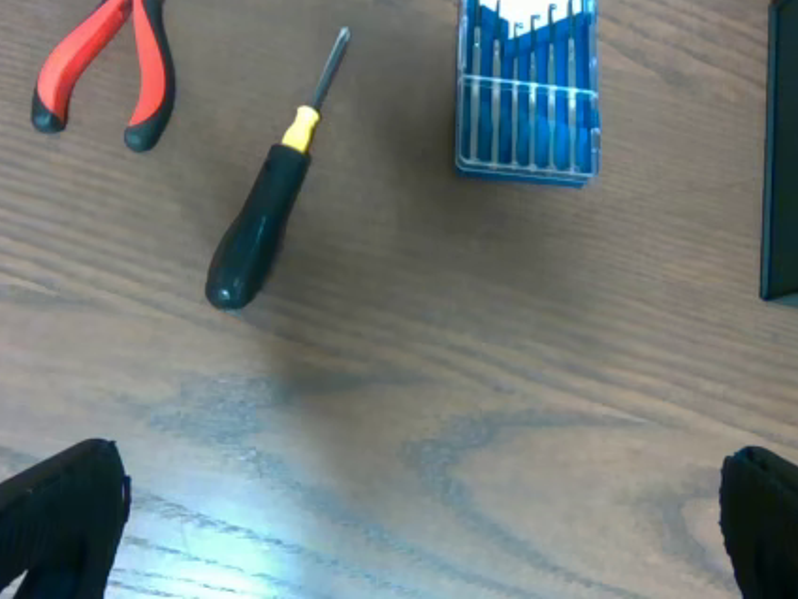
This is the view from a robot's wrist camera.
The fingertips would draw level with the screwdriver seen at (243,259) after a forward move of 0.16 m.
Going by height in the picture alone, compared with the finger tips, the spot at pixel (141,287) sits higher.
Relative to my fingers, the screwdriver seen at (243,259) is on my left.
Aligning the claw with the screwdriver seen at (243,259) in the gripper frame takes 0.08 m left and 0.04 m down.
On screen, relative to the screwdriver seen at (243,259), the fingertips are lower.
